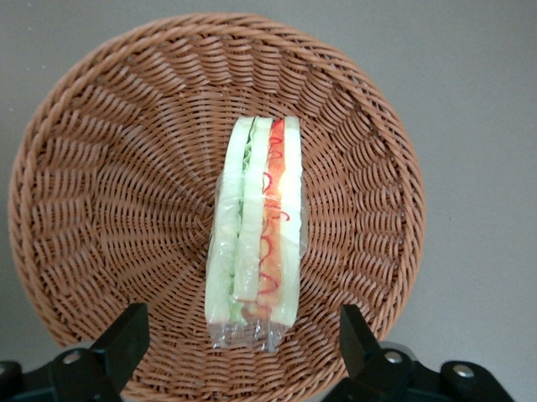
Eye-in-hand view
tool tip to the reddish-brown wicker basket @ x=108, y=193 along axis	11 cm
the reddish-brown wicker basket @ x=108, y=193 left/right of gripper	left
